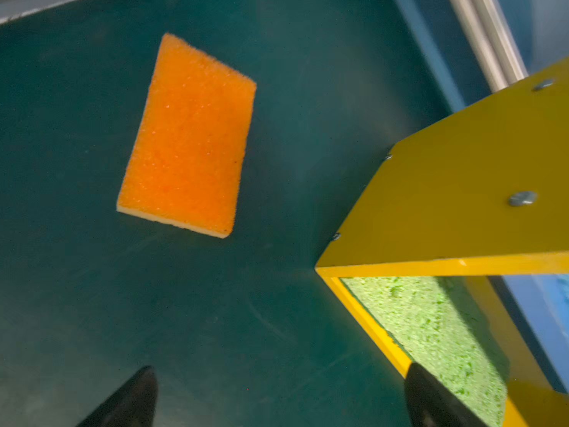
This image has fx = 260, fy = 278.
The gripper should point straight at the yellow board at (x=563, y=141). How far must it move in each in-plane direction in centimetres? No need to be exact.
right: 16, up: 6
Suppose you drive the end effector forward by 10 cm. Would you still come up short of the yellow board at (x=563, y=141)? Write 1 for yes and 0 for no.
0
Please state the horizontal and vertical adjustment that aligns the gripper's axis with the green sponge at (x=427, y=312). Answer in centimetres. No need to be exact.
right: 15, down: 10
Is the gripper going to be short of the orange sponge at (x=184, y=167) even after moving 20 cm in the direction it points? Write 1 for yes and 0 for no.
0
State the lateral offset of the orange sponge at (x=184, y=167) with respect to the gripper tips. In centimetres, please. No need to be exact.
left: 6
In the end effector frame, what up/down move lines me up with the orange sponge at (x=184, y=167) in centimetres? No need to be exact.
up: 5
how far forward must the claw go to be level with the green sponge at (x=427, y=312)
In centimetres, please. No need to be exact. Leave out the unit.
13
